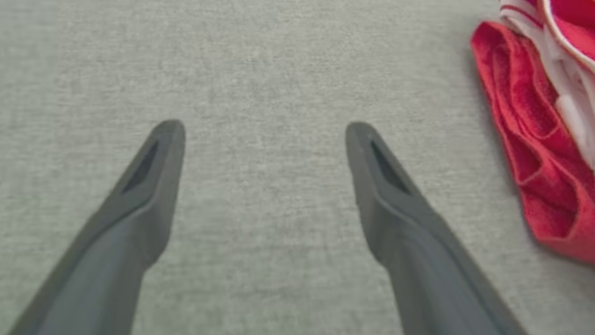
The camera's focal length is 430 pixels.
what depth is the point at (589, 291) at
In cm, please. Roughly 14.9 cm.
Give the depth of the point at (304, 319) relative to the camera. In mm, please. The depth is 125 mm.
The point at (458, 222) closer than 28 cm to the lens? yes
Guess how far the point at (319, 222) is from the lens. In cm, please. The camera is 14.4 cm from the point at (319, 222).
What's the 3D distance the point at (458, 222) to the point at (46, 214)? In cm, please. approx 13.4 cm
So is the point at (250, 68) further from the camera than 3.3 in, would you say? yes
